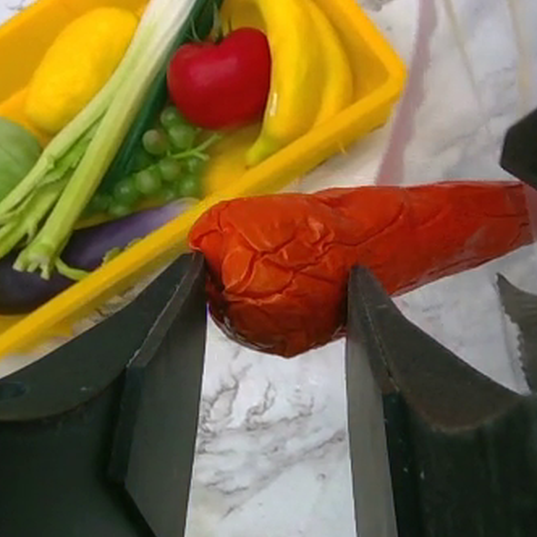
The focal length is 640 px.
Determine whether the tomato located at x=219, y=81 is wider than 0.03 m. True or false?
true

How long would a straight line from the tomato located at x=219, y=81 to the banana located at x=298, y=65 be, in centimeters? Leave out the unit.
5.6

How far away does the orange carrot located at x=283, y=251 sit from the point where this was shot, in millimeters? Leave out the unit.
134

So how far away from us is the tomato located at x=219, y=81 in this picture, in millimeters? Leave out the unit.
439

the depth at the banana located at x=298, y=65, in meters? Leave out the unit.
0.432

